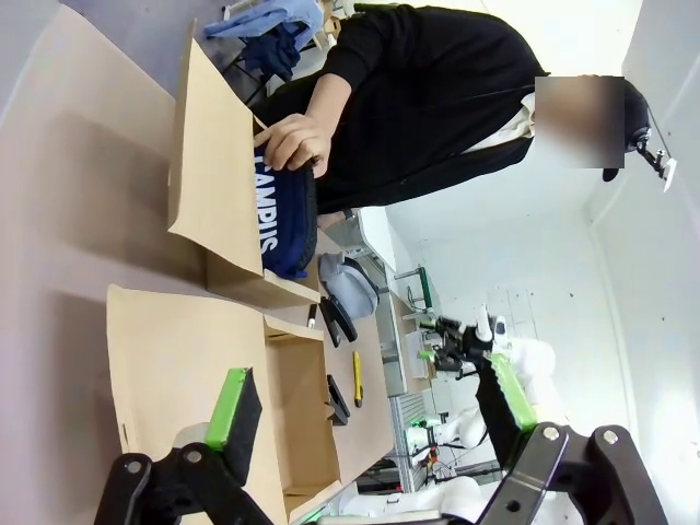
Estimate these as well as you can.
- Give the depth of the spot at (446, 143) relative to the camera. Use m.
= 0.75
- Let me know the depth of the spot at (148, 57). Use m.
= 1.45
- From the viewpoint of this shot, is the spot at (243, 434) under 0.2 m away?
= Yes
